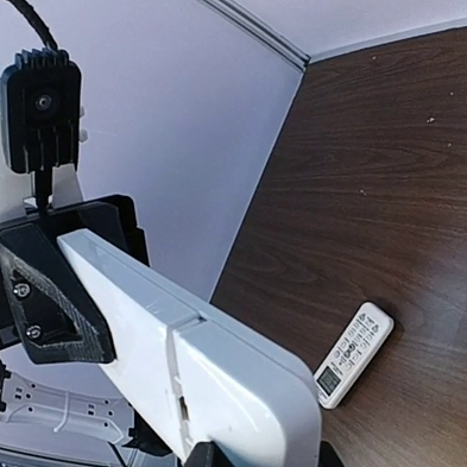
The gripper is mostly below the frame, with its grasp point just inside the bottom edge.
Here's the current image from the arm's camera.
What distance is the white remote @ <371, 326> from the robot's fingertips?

around 14.5 in

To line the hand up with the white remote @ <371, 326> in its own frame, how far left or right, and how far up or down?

right: 5.0 in, down: 6.7 in

